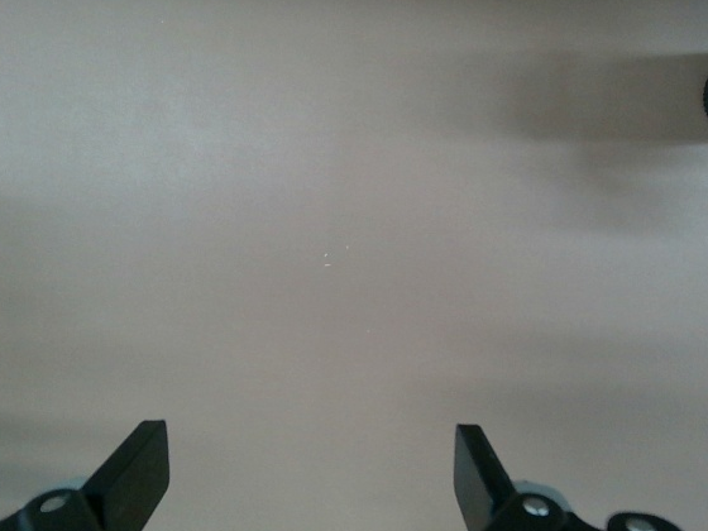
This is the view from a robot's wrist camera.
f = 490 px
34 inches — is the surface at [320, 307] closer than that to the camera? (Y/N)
Y.
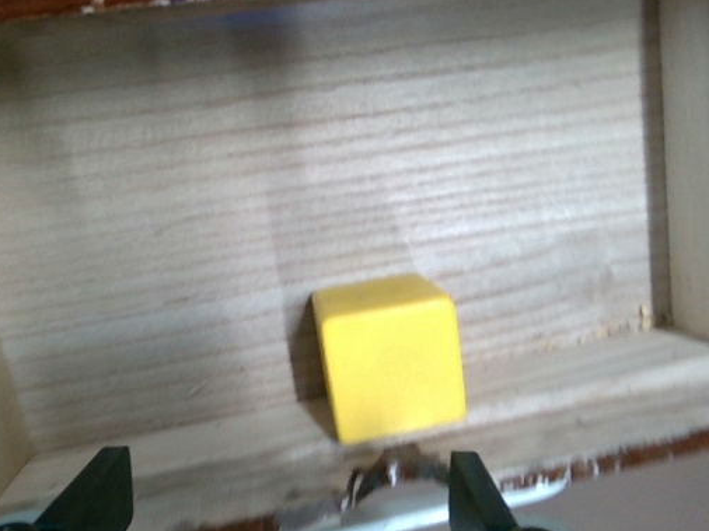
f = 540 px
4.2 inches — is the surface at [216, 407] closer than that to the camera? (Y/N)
N.
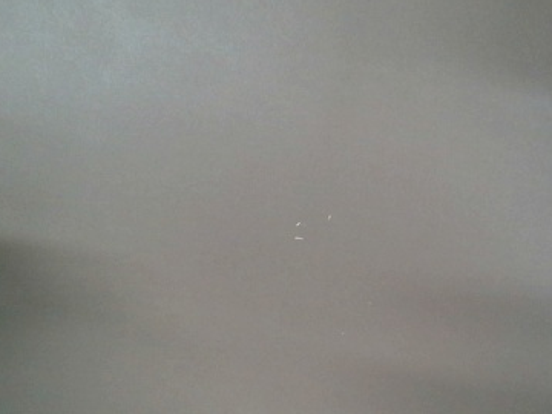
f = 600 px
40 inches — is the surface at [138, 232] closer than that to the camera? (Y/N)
Y.
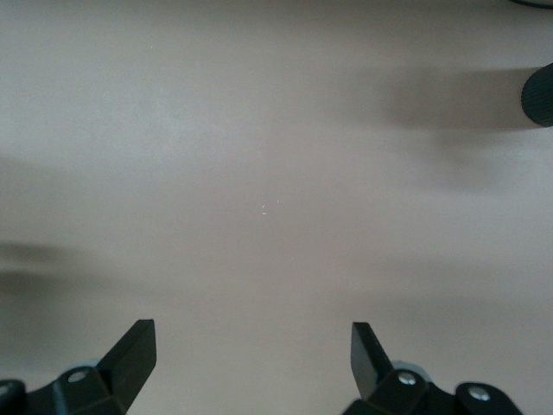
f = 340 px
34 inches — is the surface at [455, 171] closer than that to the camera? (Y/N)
Y.
